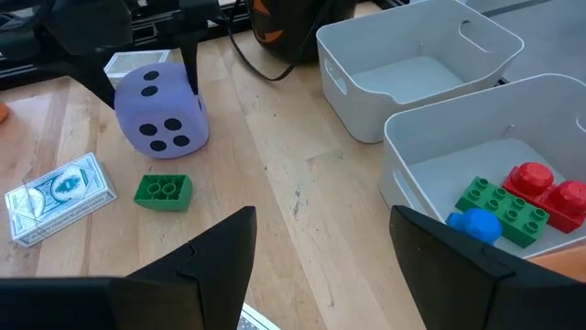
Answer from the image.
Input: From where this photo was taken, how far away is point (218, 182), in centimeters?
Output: 32.3cm
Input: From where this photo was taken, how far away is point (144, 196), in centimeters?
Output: 29.8cm
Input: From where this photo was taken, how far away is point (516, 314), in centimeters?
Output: 5.3cm
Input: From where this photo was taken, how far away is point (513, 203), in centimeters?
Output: 25.9cm
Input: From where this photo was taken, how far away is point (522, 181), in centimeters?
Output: 26.2cm
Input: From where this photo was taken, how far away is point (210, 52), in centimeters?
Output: 48.1cm
